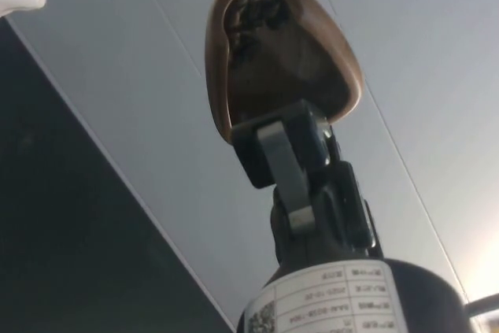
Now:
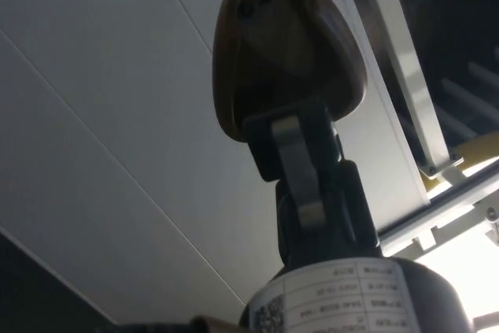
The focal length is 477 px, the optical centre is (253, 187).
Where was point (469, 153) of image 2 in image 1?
out of view
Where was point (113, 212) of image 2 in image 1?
[249, 223]
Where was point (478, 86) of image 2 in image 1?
out of view
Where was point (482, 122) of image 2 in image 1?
out of view
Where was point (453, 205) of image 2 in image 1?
out of view
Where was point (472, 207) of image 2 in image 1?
out of view
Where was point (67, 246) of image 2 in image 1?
[205, 245]
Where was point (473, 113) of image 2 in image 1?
out of view
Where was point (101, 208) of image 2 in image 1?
[239, 217]
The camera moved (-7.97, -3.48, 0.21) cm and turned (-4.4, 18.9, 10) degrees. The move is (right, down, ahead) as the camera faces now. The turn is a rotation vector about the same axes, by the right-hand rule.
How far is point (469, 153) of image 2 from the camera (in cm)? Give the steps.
In image 1: out of view, so can't triangulate
Depth ≈ 252.7 cm
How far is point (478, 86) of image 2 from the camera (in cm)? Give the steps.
In image 1: out of view, so can't triangulate
Depth ≈ 330.7 cm
